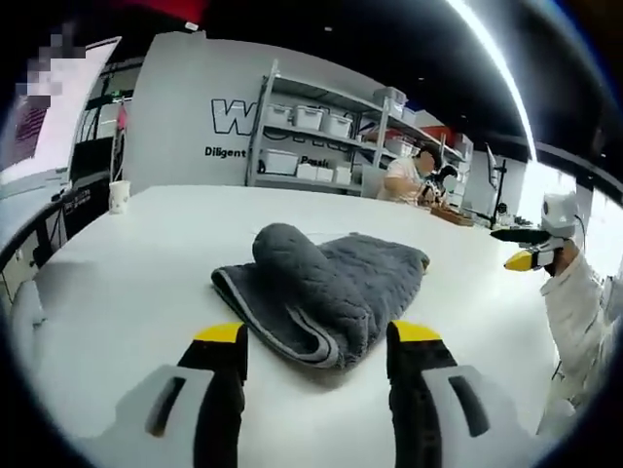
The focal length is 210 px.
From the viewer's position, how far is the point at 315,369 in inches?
6.09

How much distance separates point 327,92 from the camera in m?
2.011

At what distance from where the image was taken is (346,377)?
0.148 meters

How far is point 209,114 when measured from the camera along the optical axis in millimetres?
1970

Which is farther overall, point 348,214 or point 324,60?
point 324,60

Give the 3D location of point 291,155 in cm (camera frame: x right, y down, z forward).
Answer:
(-27.8, -91.3, 227.3)

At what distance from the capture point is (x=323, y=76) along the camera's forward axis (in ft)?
7.696

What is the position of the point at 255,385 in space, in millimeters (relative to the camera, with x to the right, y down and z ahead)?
(-48, 121, 127)

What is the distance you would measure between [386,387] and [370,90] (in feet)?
12.076

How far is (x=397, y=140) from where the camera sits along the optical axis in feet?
8.776

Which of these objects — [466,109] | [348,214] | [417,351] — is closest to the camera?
[417,351]

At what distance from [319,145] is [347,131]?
0.642 m

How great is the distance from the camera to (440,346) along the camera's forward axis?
6.8 centimetres

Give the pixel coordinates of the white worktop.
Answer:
(136,262)

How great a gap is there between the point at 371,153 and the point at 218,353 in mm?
3359

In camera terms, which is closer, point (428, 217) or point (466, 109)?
point (428, 217)

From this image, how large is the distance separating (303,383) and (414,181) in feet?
5.299

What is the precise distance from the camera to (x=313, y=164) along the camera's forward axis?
2.832 metres
